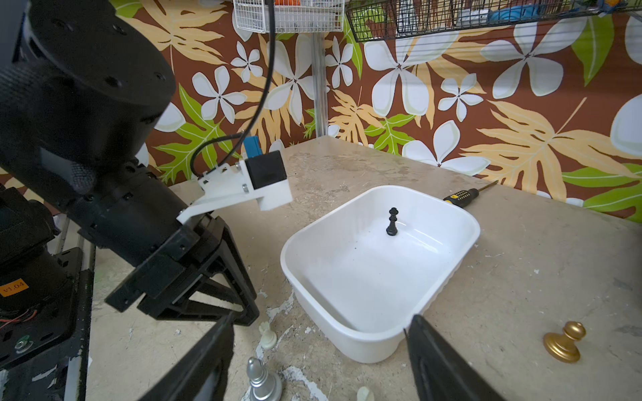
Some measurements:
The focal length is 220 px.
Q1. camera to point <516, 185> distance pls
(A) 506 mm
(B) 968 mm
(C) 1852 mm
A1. (A)

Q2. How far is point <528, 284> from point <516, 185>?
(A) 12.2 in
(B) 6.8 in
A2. (A)

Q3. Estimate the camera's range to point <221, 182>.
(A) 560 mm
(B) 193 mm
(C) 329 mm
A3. (B)

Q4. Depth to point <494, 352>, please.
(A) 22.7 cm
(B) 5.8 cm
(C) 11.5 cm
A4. (A)

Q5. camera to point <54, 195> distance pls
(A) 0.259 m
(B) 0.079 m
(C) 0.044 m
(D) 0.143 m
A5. (D)

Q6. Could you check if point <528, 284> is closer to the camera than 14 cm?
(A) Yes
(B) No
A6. (B)

